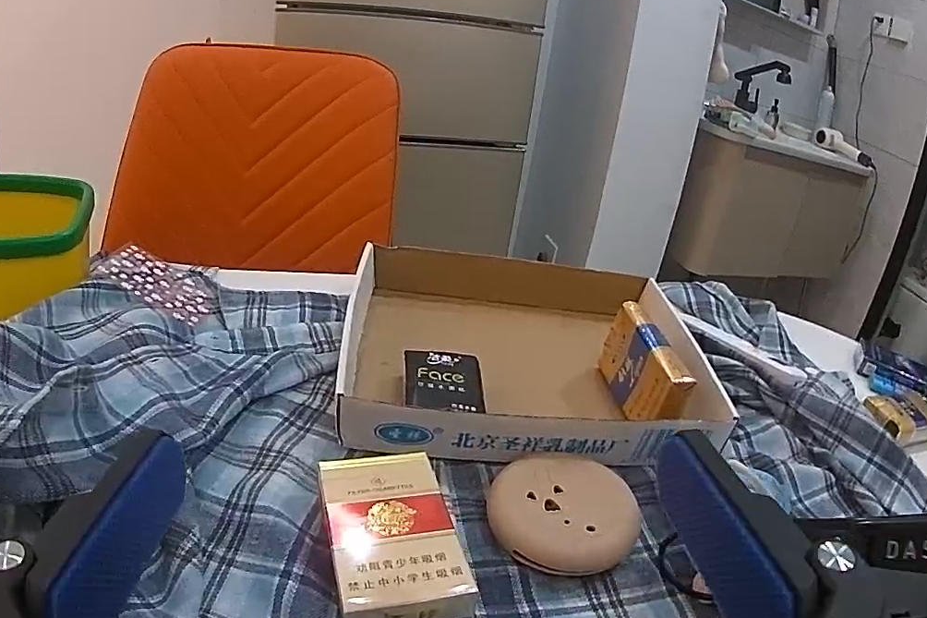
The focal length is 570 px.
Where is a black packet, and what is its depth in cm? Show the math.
Location: (444, 381)
Edge pixels: (405, 378), (482, 383)
Size in the image = sqrt((482 - 405)^2 + (383 - 378)^2) = 77 px
Physical size ≈ 4.7 cm
Distance from the camera = focal length * physical size / size in the image = 570 * 4.7 / 77 = 34.8 cm
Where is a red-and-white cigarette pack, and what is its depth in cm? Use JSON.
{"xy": [396, 539], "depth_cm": 22.6}
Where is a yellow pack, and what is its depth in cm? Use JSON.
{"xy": [645, 372], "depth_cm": 34.1}
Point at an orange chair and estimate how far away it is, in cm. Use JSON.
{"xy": [258, 155], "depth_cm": 64.5}
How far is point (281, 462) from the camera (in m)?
0.285
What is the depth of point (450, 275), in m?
0.460
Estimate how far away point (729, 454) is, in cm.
32.1
